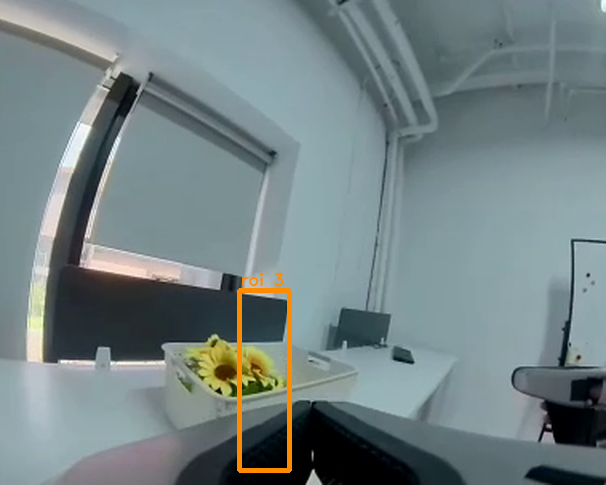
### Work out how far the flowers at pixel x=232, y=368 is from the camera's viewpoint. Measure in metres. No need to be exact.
0.3 m

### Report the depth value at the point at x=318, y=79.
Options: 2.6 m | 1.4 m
1.4 m

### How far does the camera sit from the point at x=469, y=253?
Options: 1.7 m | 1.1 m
1.7 m

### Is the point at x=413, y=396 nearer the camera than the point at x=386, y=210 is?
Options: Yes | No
Yes

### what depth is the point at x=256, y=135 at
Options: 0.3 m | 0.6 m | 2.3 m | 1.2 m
1.2 m

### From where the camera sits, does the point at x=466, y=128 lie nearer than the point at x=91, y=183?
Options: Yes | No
No

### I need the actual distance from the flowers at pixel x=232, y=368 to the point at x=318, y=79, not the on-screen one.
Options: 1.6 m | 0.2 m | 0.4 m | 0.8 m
1.6 m

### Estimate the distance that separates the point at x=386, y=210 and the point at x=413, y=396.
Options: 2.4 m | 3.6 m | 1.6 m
1.6 m

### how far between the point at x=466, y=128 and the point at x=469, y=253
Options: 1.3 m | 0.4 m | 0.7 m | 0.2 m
1.3 m

